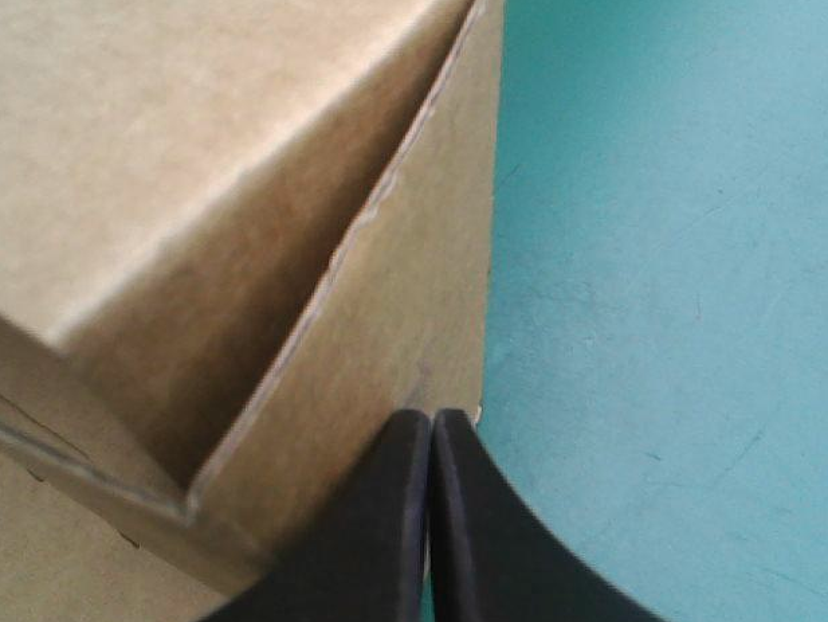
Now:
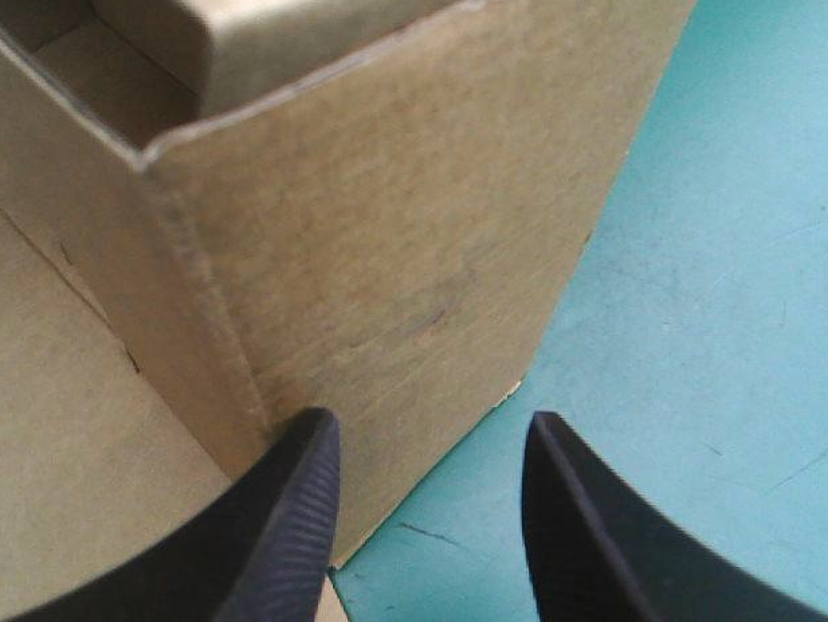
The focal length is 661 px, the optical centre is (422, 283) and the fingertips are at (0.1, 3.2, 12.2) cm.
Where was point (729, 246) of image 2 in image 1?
[637, 248]
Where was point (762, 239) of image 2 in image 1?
[668, 235]
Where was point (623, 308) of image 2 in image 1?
[546, 331]
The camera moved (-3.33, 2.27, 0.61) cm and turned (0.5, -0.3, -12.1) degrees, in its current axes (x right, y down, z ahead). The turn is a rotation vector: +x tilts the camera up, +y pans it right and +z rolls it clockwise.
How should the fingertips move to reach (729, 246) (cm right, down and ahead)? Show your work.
Match in image 1: (637, 248)
Lens distortion: small
Without the rotation = (637, 248) rotated by (-0.5, 0.3, 12.1) degrees = (643, 300)
Disparity in x = 643 - 729 = -86 px
Pixels from centre = 643 - 422 = 221 px
Depth = (focal length * move right - pixels from centre * move ahead) / disparity = (661 * (-3.33) - 221 * 0.61) / (-86) = (-2201.13 - 134.81) / (-86) = -2335.94 / (-86) = 27.2 cm
Right of the camera = (x - centre x) * depth / focal length = (729 - 422) * 27.2 / 661 = 12.6 cm
Down from the camera = (y - centre y) * depth / focal length = (246 - 283) * 27.2 / 661 = -1.5 cm
Offset = (right, down, depth) - fingertips = (12.6, -1.5, 27.2) - (0.1, 3.2, 12.2) = (12.5, -4.7, 15.0) cm
Between the fingers? no
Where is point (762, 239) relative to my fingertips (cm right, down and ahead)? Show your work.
Match in image 1: (668, 235)
Lens distortion: small
Without the rotation = (668, 235) rotated by (-0.5, 0.3, 12.1) degrees = (676, 294)
Disparity in x = 676 - 762 = -86 px
Pixels from centre = 676 - 422 = 254 px
Depth = (focal length * move right - pixels from centre * move ahead) / disparity = (661 * (-3.33) - 254 * 0.61) / (-86) = (-2201.13 - 154.94) / (-86) = -2356.07 / (-86) = 27.4 cm
Right of the camera ≈ 13.9 cm
Down from the camera ≈ -1.8 cm
Offset = (right, down, depth) - fingertips = (13.9, -1.8, 27.4) - (0.1, 3.2, 12.2) = (13.8, -5.0, 15.2) cm
Between the fingers? no
